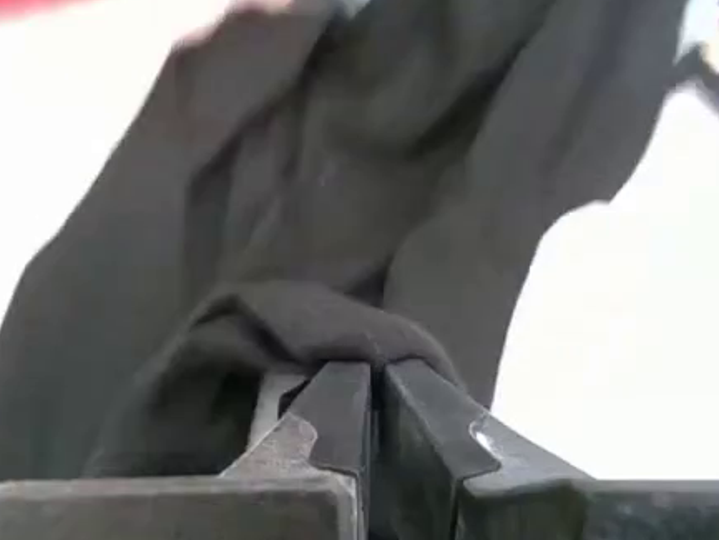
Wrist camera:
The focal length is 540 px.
Figure out whether the surface at [716, 278] or the surface at [173, 274] is nearer the camera.
The surface at [173, 274].
Estimate the camera's range to the surface at [577, 346]. (in inches)
About 15.3 inches.
How far is the surface at [407, 486] from the surface at [716, 278]? (in inches)
About 19.5 inches.
